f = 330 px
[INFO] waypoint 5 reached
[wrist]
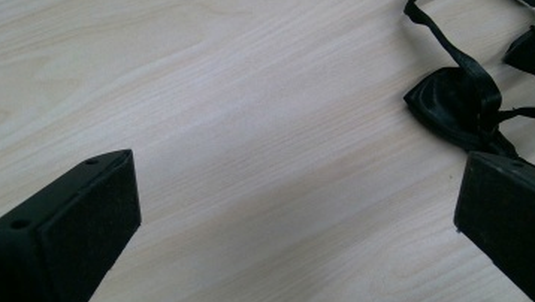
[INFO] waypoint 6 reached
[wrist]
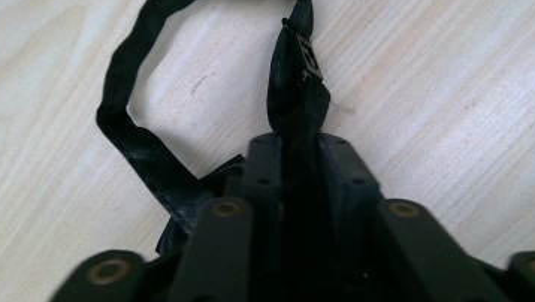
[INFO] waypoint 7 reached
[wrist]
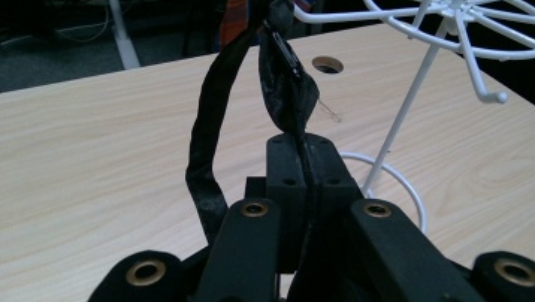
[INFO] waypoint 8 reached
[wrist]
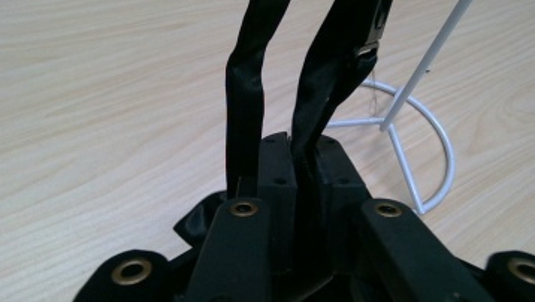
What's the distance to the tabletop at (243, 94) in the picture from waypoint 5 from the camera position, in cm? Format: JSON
{"value_cm": 18.0}
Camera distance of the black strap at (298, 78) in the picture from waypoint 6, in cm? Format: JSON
{"value_cm": 10.2}
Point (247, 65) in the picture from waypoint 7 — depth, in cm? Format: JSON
{"value_cm": 48.5}
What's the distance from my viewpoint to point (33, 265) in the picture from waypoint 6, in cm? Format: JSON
{"value_cm": 13.9}
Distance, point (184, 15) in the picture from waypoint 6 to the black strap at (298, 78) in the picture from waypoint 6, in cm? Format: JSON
{"value_cm": 5.8}
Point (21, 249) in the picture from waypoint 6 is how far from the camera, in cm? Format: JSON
{"value_cm": 14.0}
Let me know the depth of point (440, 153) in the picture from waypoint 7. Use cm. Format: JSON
{"value_cm": 39.5}
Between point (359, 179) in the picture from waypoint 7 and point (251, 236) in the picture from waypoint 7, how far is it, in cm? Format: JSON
{"value_cm": 30.5}
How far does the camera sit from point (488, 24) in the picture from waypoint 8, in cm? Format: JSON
{"value_cm": 38.9}
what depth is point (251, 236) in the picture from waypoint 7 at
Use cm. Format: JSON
{"value_cm": 6.6}
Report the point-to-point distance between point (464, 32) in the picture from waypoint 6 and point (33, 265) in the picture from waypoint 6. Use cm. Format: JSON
{"value_cm": 19.5}
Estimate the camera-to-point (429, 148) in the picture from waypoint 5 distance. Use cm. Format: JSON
{"value_cm": 17.2}
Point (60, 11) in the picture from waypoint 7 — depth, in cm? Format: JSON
{"value_cm": 178.1}
